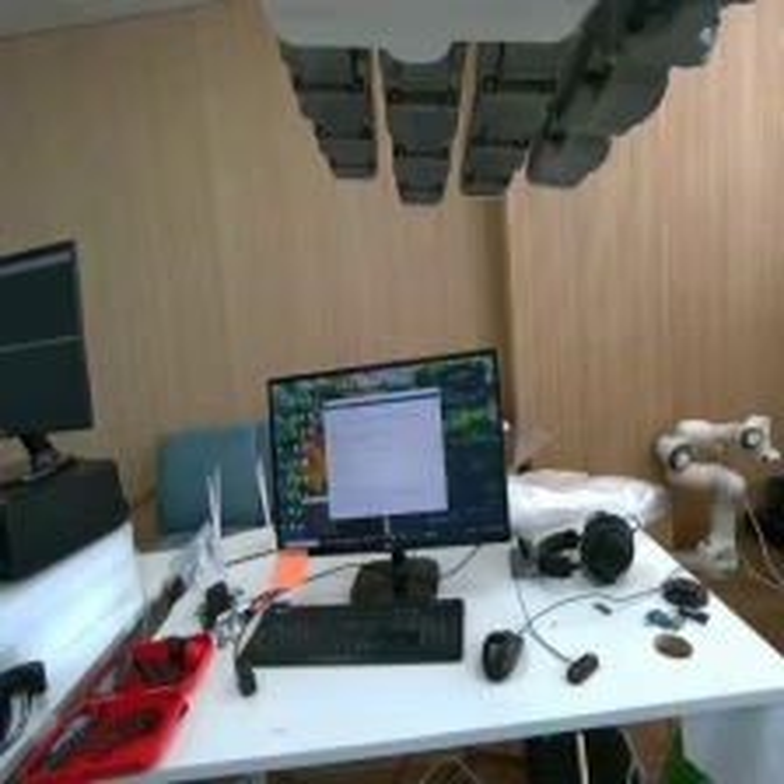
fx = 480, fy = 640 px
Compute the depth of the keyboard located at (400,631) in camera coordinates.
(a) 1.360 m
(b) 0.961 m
b
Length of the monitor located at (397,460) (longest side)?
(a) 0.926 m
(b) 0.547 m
b
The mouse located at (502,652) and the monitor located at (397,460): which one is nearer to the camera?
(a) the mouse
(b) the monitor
a
